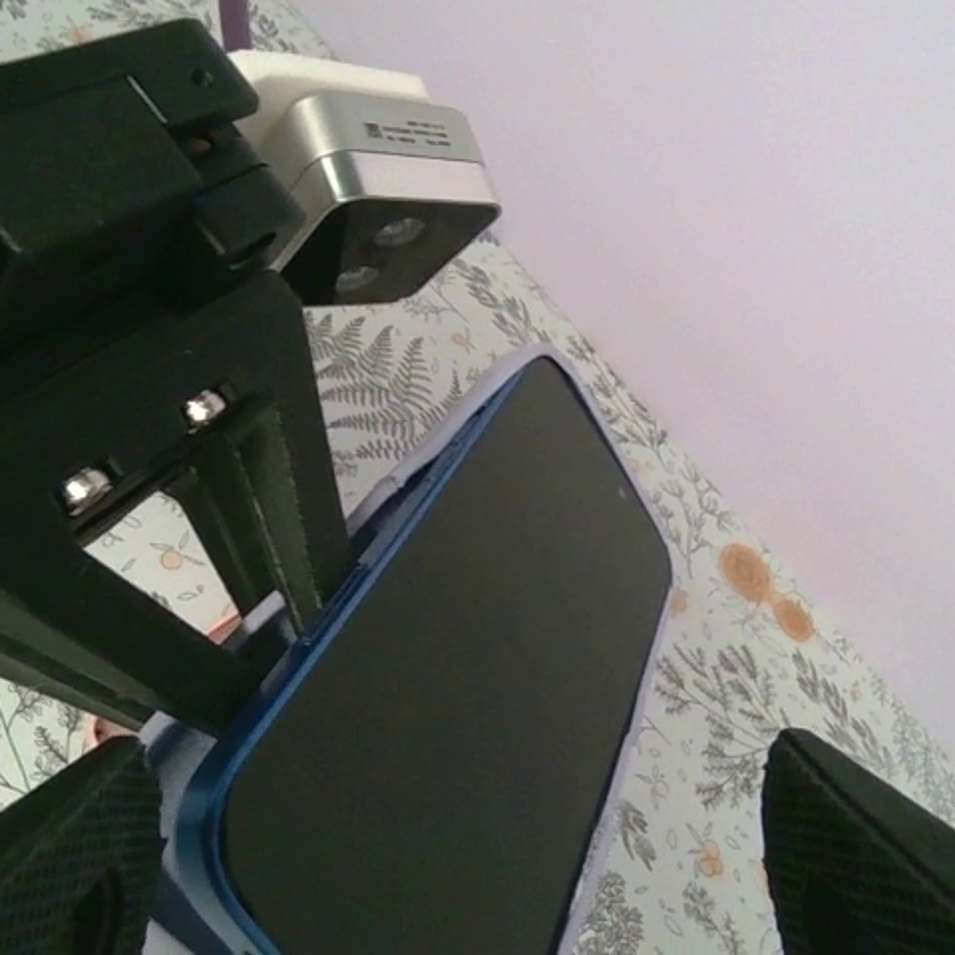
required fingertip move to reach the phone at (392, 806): 1 cm left, then 2 cm down, then 2 cm forward.
